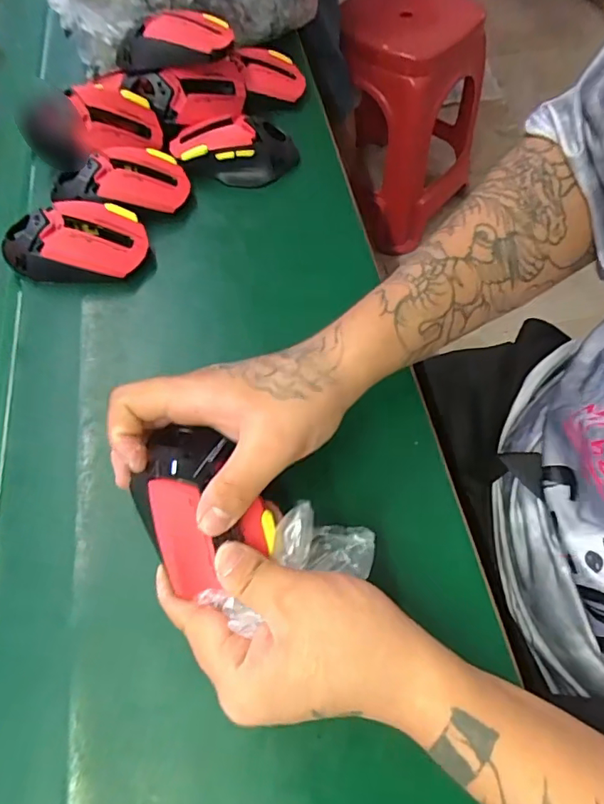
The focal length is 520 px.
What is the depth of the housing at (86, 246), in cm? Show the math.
Edge pixels: (1, 243), (149, 243)
True size ~ 12.3 cm
Size in the image = 149 - 1 = 148 px
Distance = focal length * true size / size in the image = 520 * 12.3 / 148 = 43.2 cm
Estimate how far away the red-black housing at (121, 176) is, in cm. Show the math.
Edge pixels: (55, 182), (190, 197)
True size ~ 12.2 cm
Size in the image = sqrt((190 - 55)**2 + (197 - 182)**2) = 136 px
Distance = focal length * true size / size in the image = 520 * 12.2 / 136 = 46.6 cm
